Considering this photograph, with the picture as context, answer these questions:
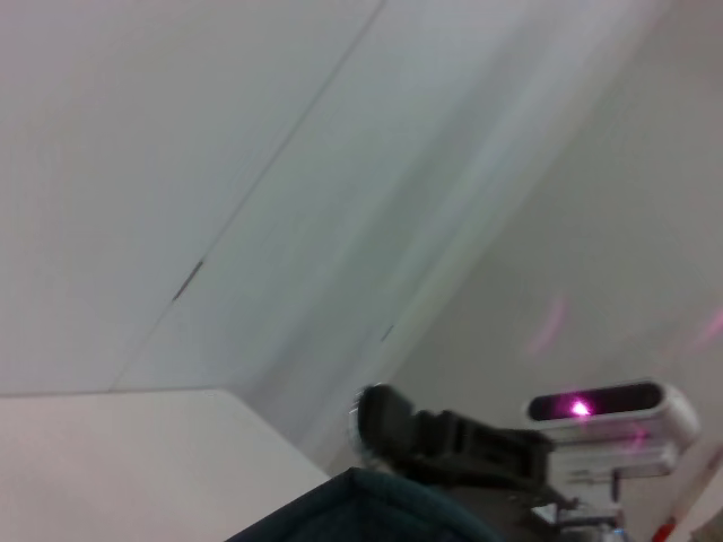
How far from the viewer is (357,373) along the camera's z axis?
1290 mm

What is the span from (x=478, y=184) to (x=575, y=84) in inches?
11.78

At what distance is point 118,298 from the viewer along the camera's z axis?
1.732 ft

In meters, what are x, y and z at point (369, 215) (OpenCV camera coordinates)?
(0.018, -0.071, 0.841)

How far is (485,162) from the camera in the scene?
1.112 meters

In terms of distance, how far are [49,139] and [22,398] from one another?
0.221 meters

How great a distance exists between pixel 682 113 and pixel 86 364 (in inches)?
56.98

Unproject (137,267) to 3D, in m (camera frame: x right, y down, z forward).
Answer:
(-0.164, -0.004, 0.522)

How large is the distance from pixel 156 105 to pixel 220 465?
0.342m

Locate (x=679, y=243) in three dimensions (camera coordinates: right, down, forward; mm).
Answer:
(724, -66, 1550)

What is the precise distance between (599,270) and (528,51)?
2.508ft

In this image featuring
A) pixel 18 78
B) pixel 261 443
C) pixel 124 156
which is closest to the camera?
pixel 18 78

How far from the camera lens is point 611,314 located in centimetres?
156.6

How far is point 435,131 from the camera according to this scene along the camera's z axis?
847 millimetres

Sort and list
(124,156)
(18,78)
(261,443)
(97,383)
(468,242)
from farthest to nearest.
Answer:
(468,242) → (261,443) → (97,383) → (124,156) → (18,78)

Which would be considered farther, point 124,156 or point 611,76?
point 611,76

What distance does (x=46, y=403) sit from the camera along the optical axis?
525 millimetres

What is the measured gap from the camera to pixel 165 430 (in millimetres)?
619

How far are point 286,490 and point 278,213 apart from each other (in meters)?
0.271

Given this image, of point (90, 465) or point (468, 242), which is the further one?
point (468, 242)

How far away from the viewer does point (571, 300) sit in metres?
1.577

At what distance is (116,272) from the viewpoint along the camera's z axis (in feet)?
1.661

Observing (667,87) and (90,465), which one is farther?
(667,87)
